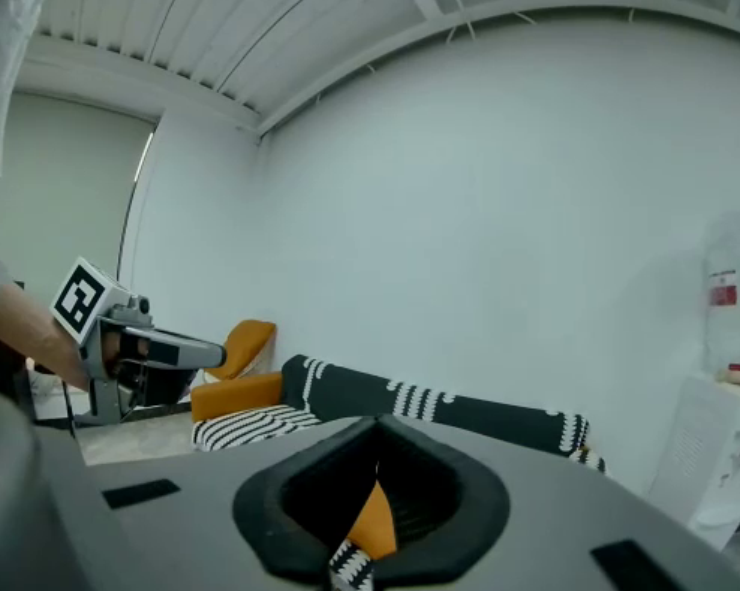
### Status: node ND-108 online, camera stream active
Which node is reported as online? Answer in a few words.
Node ND-108

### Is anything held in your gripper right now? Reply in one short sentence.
No, your gripper doesn't appear to be holding anything.

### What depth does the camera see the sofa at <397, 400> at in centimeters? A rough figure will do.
~92 centimetres.

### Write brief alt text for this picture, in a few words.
Gripper view of a white-walled room with seating

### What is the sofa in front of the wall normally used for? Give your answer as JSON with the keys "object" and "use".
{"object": "sofa", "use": "sitting or lounging on"}

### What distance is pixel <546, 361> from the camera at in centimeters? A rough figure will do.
~66 centimetres.

